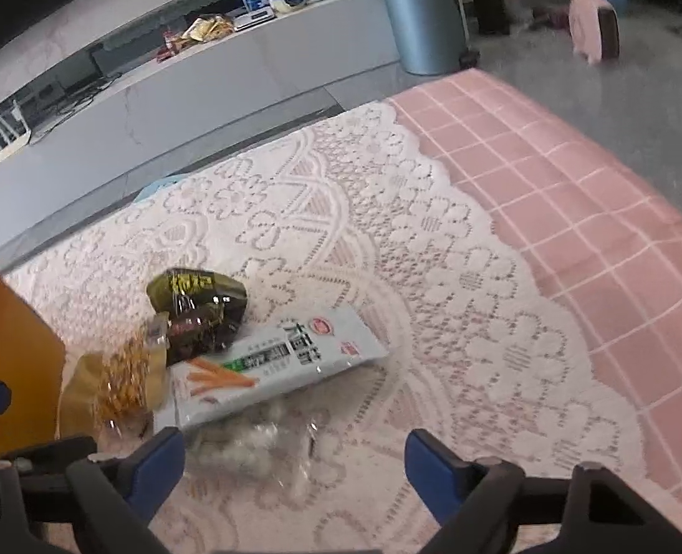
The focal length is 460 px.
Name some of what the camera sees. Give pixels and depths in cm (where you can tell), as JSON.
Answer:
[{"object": "grey bin", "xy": [421, 10], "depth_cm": 132.4}, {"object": "pink checked cloth", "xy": [645, 230], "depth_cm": 28.9}, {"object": "white lace cloth", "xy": [427, 292]}, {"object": "TV cabinet", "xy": [177, 91], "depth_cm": 148.1}]

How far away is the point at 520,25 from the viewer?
165.2 centimetres

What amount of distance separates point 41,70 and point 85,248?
1533 mm

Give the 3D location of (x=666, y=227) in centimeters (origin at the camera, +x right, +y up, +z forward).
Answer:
(24.3, 4.3, 28.6)

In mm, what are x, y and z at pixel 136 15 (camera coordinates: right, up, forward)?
(-742, 1027, 1462)

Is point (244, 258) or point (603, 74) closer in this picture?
point (244, 258)

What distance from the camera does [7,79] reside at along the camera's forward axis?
140.1 centimetres

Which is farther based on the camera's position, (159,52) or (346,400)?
(159,52)

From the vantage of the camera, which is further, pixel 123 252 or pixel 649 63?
pixel 649 63

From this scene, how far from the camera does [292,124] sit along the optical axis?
1475mm

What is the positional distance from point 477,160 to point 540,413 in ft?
0.789

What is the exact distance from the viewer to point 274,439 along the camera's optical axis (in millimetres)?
239

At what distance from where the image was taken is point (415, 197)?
14.87 inches

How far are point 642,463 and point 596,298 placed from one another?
0.111m

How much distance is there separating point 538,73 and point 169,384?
151.5cm

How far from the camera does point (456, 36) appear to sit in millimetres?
1405

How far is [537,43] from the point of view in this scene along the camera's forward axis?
152.7 cm

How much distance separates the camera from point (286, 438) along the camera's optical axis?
245mm
